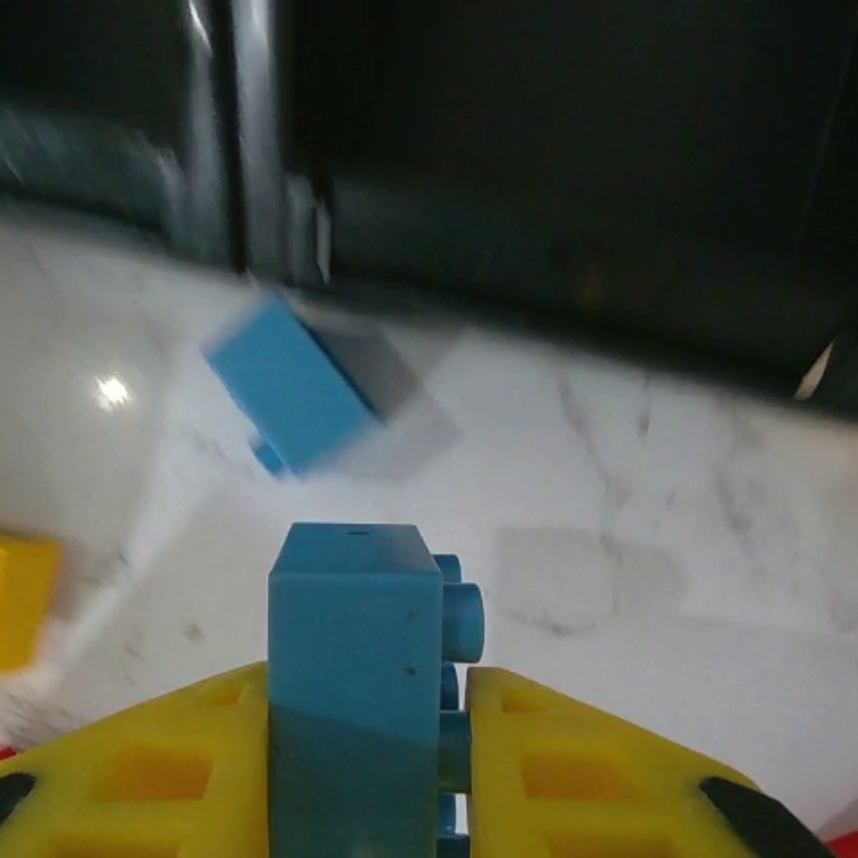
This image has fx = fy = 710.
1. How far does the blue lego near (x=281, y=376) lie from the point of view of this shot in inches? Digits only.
5
